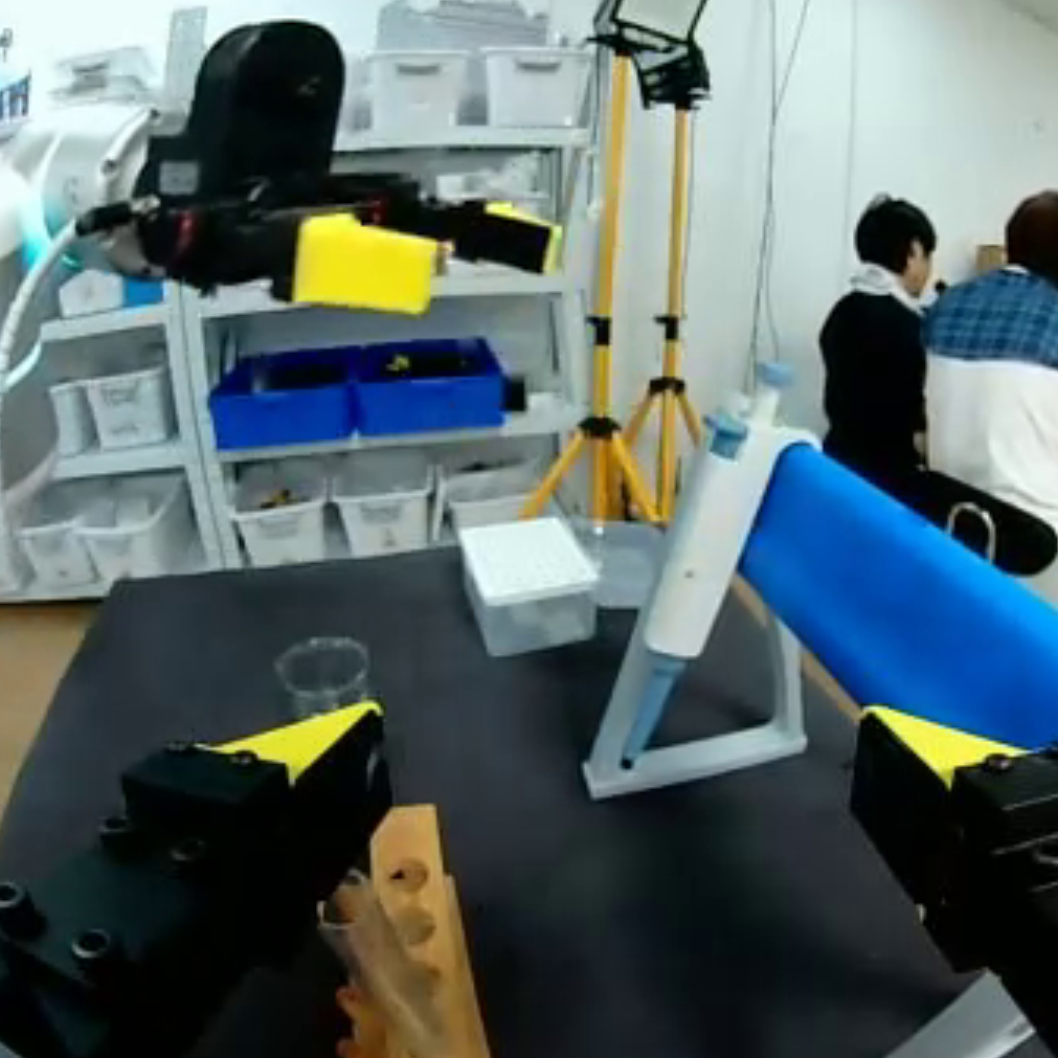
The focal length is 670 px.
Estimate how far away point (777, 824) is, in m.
0.39
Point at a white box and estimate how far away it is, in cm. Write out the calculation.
Position in the image: (529, 585)
Endpoints: (469, 594), (597, 575)
Apparent span = sqrt((597 - 469)**2 + (594 - 575)**2) = 129 px
Real span ~ 11.0 cm
Distance from the camera = focal length * real span / apparent span = 670 * 11.0 / 129 = 57.1 cm
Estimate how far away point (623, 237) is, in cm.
229.1
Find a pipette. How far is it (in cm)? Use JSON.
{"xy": [689, 554], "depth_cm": 29.8}
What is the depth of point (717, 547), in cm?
29.6
